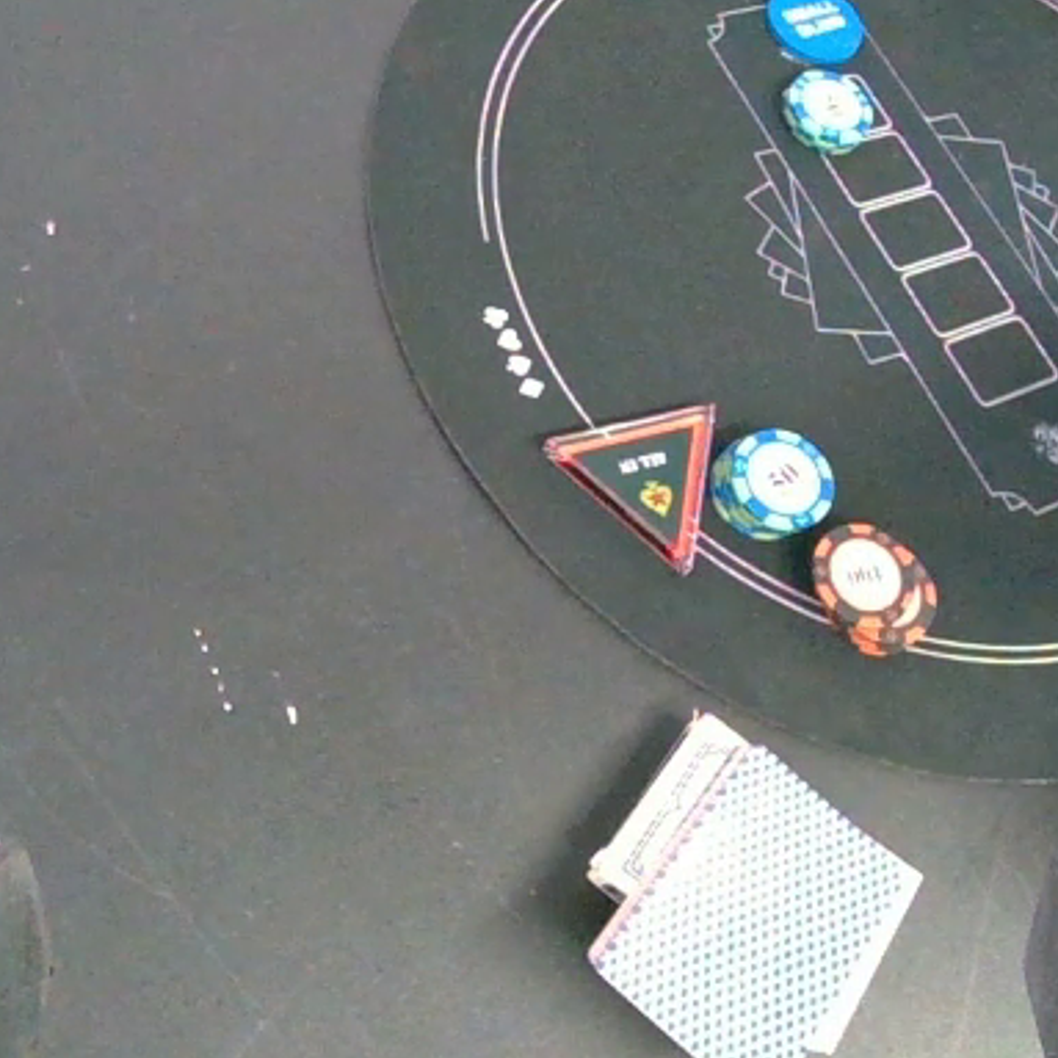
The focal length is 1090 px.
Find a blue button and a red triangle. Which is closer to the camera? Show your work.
Blue button: at (813, 20), depth ≈ 51.5 cm
Red triangle: at (642, 465), depth ≈ 40.4 cm
Comparison: 40.4 < 51.5
Closer to the camera: red triangle
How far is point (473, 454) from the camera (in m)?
0.40
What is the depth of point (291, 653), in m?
0.36
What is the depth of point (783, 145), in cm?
48.6
